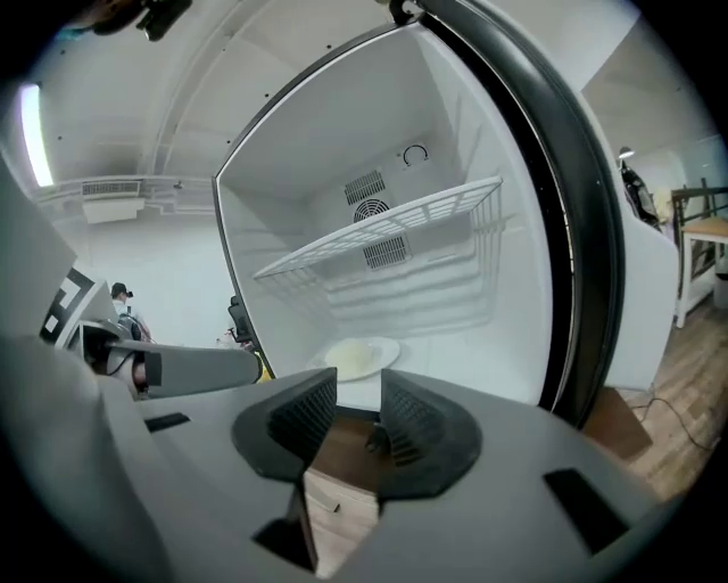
Can you tell how far the point at 217,195 is from the camera in centimeters? No need to be exact. Spell it out.
Twenty-four centimetres.
Work out whether the point at 412,260 or the point at 211,362 is the more distant one.
The point at 412,260.
Which is closer to where the photo was taken from, the point at 325,163 or the point at 360,302?
The point at 325,163.
Estimate, in the real 3D scene, the distance from the point at 466,222 to the point at 217,195. Answer in centimeters. No need to be exact. Spell it out.
Forty-five centimetres.
